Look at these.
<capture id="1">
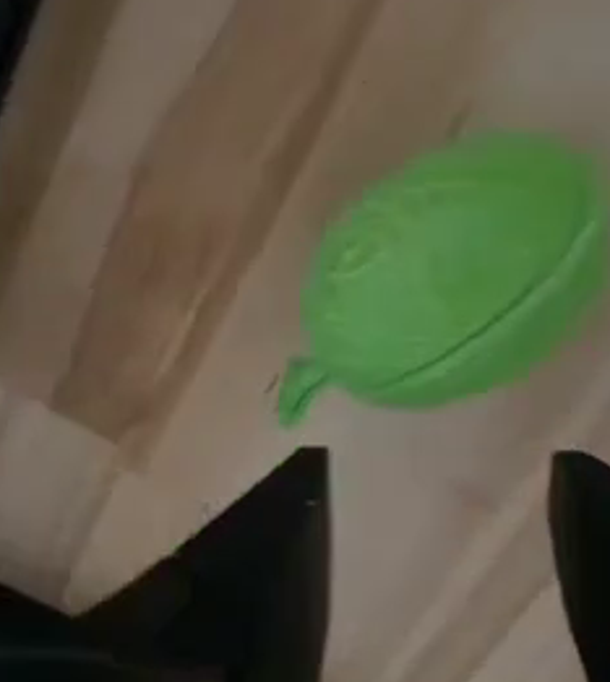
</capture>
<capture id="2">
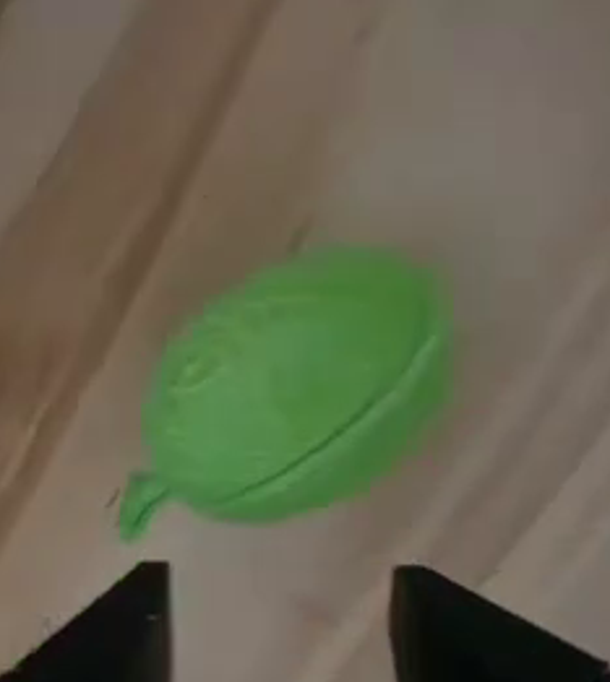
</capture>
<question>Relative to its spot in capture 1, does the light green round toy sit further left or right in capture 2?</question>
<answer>Left.</answer>
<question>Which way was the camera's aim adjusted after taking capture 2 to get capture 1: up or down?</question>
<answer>Down.</answer>
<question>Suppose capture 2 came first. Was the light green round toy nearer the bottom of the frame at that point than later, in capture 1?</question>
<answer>Yes.</answer>
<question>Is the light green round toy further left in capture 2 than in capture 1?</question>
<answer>Yes.</answer>
